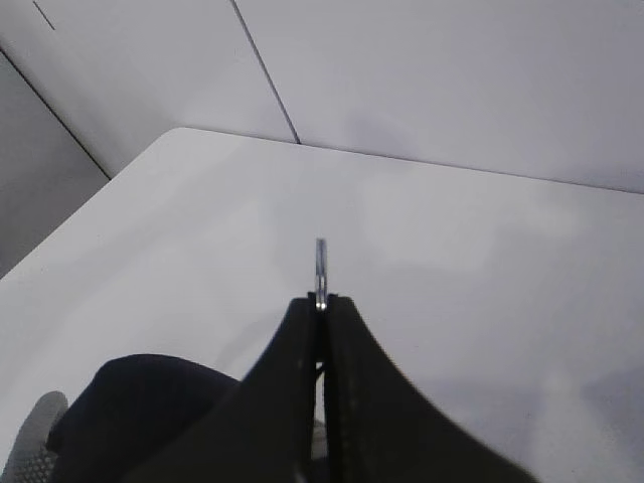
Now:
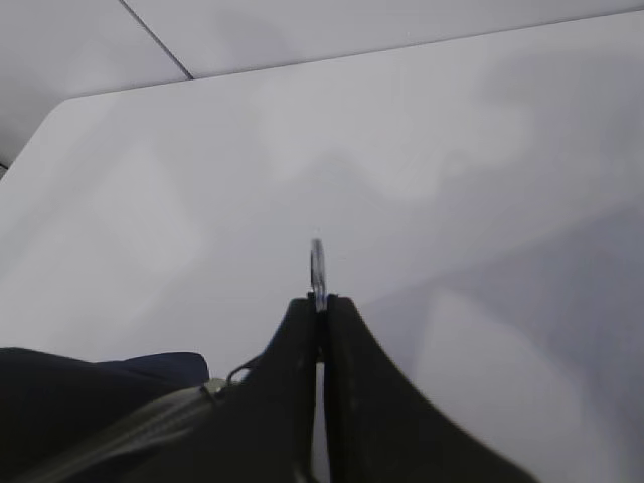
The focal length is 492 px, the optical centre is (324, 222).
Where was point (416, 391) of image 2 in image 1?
on the gripper
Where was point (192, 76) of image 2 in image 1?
[301, 142]
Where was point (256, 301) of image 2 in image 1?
hidden
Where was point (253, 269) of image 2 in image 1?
hidden
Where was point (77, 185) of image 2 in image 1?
[179, 207]
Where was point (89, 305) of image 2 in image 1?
[173, 318]
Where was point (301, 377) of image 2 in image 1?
on the gripper
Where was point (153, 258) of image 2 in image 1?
[239, 293]
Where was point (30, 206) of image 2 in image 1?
[132, 214]
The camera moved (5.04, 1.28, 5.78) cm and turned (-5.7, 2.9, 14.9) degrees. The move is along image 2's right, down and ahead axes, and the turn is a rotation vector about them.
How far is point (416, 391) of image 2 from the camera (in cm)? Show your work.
Same point in image 1: it moves with the camera, so can't triangulate
Estimated depth ≈ 7.8 cm
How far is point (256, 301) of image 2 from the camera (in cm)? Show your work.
Same point in image 1: hidden, so can't triangulate
Estimated depth ≈ 33.0 cm
